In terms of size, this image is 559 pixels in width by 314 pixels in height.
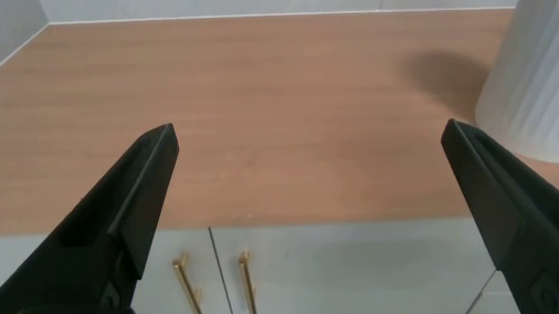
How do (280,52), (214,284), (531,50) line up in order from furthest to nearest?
1. (280,52)
2. (214,284)
3. (531,50)

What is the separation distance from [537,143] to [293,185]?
10.96 inches

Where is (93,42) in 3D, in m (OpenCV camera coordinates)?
(-0.364, -0.224, 0.700)

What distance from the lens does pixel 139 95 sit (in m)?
0.549

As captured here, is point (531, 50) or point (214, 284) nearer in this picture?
point (531, 50)

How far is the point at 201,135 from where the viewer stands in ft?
1.547

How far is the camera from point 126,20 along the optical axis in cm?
78.0

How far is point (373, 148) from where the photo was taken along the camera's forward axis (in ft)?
1.446

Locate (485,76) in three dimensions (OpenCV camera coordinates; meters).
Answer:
(0.329, -0.128, 0.563)

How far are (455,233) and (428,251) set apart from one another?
0.141ft

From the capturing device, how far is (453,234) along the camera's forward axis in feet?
1.306

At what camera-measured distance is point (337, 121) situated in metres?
0.485

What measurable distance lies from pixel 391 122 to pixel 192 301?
352 millimetres

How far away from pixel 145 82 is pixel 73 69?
15.1cm

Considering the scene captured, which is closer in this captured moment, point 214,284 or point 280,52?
point 214,284

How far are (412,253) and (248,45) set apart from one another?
1.500ft

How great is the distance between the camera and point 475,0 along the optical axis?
30.47 inches

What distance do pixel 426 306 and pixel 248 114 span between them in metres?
0.398

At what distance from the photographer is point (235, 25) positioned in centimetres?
74.2

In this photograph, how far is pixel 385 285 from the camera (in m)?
0.484

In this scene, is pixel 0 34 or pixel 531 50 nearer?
pixel 531 50

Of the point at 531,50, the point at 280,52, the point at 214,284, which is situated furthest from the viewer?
the point at 280,52

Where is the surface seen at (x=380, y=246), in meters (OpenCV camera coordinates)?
(0.115, 0.101, 0.409)
